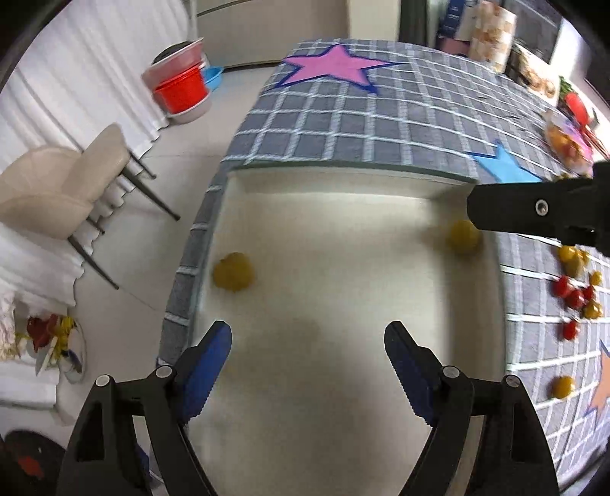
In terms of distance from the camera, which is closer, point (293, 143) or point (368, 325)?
point (368, 325)

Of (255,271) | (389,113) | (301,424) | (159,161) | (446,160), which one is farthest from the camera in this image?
(159,161)

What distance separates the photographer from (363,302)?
15.8 centimetres

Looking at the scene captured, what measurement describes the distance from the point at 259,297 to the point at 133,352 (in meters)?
0.95

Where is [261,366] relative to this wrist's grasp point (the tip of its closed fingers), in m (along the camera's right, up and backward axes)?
(-0.032, -0.039, -0.019)

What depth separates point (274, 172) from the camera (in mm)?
178

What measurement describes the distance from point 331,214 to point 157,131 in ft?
5.37

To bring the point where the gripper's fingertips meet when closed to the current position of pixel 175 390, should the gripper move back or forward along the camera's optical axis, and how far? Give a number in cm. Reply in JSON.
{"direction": "back", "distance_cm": 6.8}

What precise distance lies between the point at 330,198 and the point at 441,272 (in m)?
0.11

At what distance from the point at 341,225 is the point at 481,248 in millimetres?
116

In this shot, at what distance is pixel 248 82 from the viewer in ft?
4.23

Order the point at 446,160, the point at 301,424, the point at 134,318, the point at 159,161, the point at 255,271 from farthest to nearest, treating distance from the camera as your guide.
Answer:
the point at 159,161 > the point at 134,318 > the point at 446,160 > the point at 255,271 > the point at 301,424

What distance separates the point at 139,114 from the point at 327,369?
1.65 m

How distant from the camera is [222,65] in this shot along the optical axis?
1.36 metres

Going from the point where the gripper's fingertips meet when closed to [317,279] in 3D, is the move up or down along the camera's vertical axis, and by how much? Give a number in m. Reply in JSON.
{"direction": "up", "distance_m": 0.021}

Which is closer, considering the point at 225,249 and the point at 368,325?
the point at 368,325

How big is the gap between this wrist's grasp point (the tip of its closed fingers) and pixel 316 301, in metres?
0.03

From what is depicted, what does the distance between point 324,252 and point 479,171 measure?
0.20m

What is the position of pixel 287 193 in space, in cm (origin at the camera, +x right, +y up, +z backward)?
(-1.7, 5.8, -19.9)

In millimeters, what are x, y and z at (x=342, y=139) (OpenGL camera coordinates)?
(37, 126, -221)

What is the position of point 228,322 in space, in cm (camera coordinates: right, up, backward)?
(-5.8, -4.6, -16.3)

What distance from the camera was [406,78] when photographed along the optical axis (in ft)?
0.87

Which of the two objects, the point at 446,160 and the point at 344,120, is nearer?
the point at 446,160

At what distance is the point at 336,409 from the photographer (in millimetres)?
134

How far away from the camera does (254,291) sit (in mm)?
170

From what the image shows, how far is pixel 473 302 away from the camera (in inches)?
5.80

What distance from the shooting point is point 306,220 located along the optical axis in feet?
0.61
